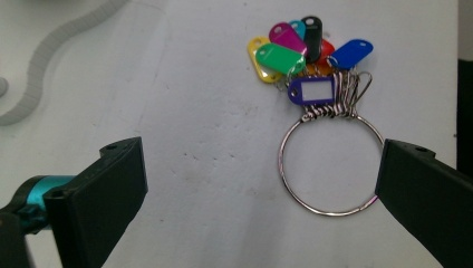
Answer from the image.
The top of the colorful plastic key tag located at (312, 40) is 0.6in above the table.
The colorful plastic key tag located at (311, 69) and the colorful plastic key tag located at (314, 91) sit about 0.9in from each other.
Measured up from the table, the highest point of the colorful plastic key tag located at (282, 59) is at 0.8in.
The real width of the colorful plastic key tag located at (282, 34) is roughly 0.7in.
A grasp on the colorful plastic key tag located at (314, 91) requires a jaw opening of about 0.8in.
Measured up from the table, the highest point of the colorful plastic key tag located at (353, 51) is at 0.8in.
